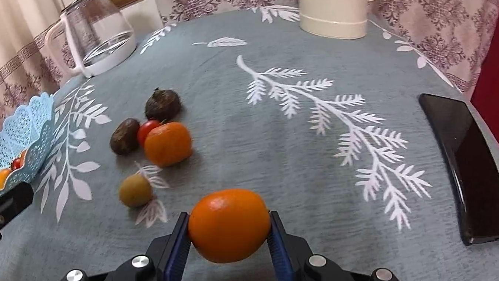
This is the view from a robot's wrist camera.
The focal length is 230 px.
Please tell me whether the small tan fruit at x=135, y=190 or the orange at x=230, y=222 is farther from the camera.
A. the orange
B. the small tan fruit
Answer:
B
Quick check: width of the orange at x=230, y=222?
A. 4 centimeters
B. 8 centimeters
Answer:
A
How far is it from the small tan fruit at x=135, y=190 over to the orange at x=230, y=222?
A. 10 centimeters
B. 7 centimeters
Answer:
A
